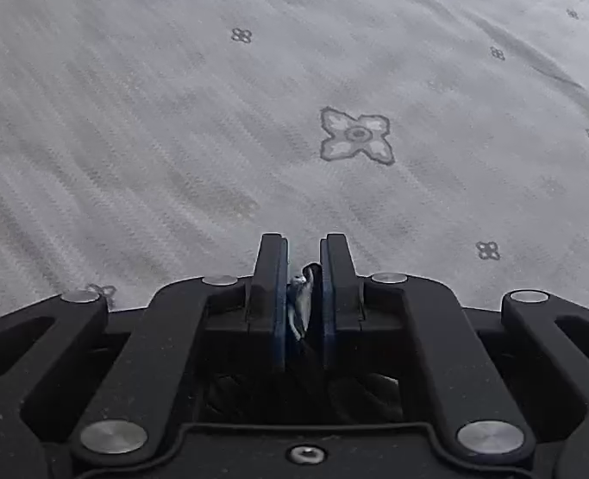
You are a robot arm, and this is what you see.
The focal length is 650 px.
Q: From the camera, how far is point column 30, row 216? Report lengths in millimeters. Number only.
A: 227
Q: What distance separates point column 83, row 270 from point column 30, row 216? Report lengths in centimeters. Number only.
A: 3
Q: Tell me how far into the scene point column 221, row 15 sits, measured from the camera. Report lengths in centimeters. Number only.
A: 33
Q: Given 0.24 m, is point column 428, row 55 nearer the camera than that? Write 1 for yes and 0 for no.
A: 0
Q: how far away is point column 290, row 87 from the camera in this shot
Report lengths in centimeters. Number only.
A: 31
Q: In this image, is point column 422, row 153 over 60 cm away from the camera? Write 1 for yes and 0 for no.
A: 0
